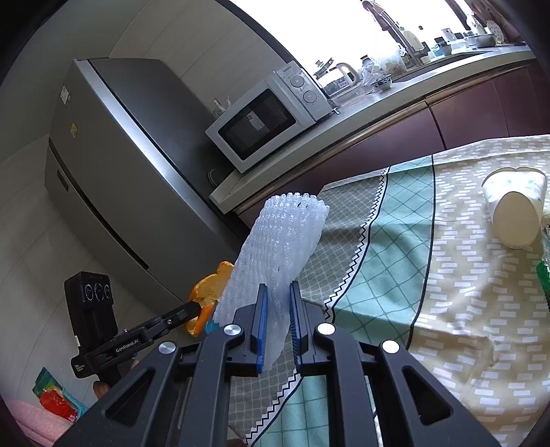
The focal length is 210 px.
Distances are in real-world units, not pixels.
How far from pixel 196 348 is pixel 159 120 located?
0.880m

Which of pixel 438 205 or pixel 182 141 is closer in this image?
pixel 438 205

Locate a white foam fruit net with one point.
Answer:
(275, 251)

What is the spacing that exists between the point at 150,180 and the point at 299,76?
62.7cm

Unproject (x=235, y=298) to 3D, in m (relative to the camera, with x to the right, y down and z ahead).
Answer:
(-0.031, 0.045, 0.150)

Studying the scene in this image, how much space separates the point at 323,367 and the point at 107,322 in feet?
0.846

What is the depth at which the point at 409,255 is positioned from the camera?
0.619ft

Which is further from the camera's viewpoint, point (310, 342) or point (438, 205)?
point (438, 205)

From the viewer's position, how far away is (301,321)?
0.080 m

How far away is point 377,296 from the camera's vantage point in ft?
0.603

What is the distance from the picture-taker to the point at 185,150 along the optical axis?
2.341 ft

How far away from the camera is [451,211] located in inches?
7.09

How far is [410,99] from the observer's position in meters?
0.390

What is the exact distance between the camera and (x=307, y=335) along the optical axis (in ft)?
0.236

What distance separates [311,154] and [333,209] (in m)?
0.273

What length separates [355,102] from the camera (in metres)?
0.587

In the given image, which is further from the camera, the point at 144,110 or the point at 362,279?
the point at 144,110

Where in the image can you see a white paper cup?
(515, 210)

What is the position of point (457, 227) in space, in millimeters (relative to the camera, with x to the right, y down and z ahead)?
(192, -12, 162)
